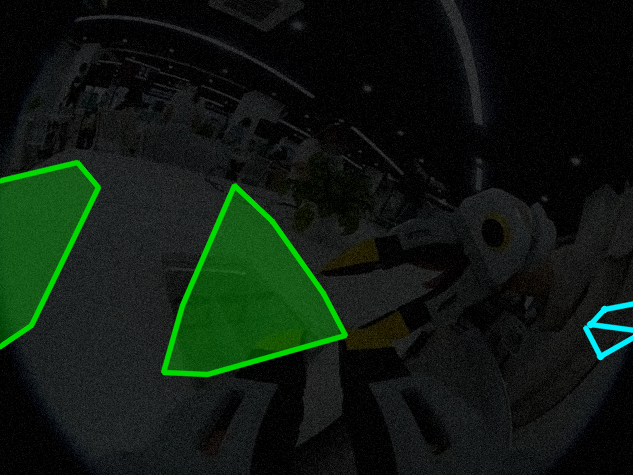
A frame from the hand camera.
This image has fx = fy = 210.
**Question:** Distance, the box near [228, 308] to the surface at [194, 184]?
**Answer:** 0.73 metres

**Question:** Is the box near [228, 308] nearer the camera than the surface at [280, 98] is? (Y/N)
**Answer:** Y

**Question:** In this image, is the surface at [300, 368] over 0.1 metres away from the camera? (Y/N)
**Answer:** N

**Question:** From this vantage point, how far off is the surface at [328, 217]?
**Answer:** 0.78 metres

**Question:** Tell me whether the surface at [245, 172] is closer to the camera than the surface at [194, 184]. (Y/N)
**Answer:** N

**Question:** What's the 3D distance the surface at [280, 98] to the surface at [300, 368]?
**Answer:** 6.52 metres

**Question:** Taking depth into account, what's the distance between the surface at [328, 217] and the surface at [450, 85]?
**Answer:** 3.21 metres

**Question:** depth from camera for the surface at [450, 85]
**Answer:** 2.08 metres

